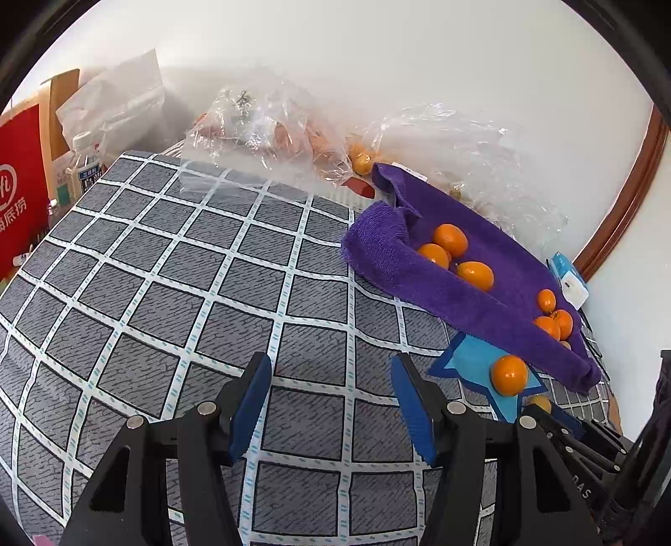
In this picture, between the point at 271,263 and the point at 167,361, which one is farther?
the point at 271,263

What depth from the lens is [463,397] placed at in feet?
0.48

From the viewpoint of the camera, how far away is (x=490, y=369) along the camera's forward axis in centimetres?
17.7

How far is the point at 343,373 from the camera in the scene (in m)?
0.13

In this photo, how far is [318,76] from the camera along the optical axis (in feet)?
1.05

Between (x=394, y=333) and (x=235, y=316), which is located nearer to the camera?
(x=235, y=316)

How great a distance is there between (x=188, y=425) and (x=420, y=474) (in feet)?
0.38

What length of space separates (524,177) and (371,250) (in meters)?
0.47

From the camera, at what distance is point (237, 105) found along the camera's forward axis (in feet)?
0.73

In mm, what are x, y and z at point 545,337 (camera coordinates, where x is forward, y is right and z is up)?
(182, 205, -45)

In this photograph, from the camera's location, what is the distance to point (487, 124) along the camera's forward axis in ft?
0.88

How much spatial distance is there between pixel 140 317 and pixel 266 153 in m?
0.20

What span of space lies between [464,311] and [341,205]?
15.0 cm

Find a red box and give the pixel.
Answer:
(19, 189)

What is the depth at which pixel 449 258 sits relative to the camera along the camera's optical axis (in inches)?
8.76

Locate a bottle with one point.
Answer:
(86,168)

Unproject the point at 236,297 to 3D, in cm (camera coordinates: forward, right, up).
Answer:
(14.3, -5.5, -0.4)

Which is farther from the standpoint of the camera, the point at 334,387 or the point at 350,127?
the point at 350,127

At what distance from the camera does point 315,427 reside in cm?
10.9
